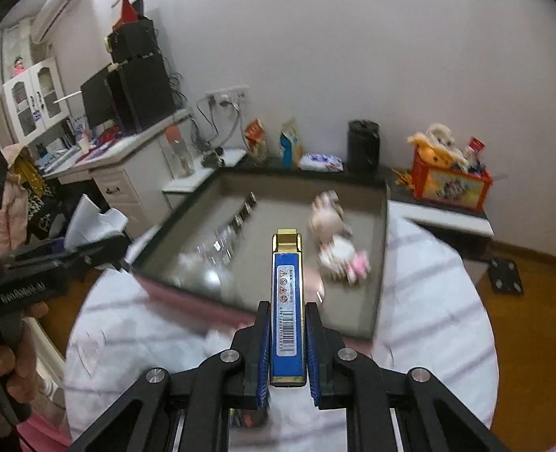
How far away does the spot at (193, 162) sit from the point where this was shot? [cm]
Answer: 124.2 cm.
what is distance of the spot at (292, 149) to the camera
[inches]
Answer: 40.7 in.
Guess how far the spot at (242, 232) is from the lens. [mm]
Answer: 351 mm.
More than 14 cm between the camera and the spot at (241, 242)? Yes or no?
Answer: Yes.
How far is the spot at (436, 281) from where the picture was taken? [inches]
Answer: 9.6 in.
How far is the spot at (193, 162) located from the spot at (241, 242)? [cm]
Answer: 106.0 cm.
